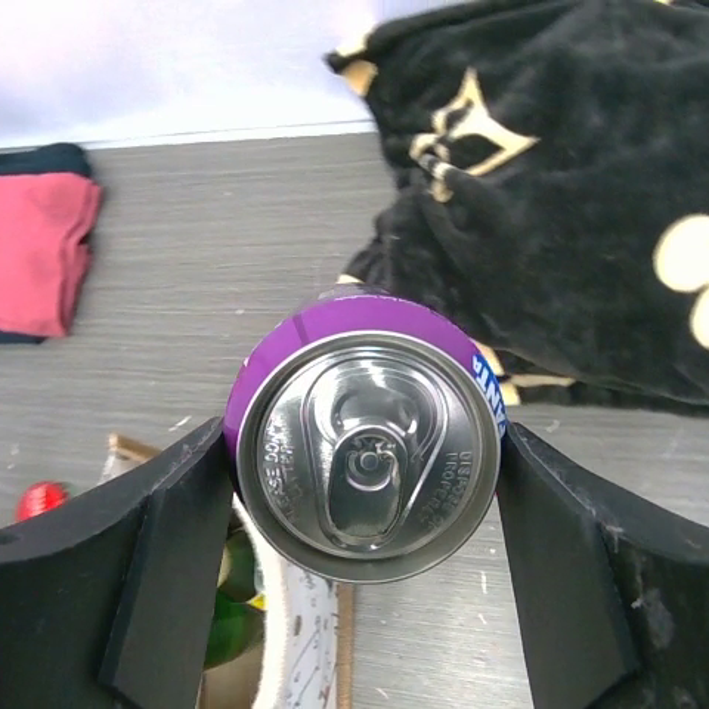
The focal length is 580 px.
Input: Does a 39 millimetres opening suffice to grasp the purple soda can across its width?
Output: Nope.
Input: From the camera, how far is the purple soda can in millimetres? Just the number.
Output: 118
